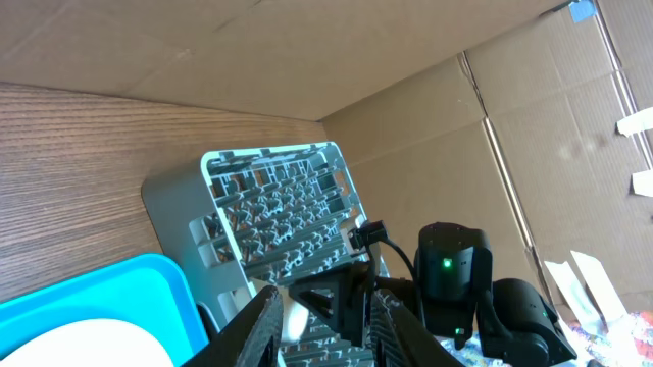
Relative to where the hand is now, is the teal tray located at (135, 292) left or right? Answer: Left
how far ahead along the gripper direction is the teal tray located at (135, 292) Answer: 0.207 m
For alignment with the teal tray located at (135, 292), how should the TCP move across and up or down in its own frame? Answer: 0.216 m left and 0.200 m down
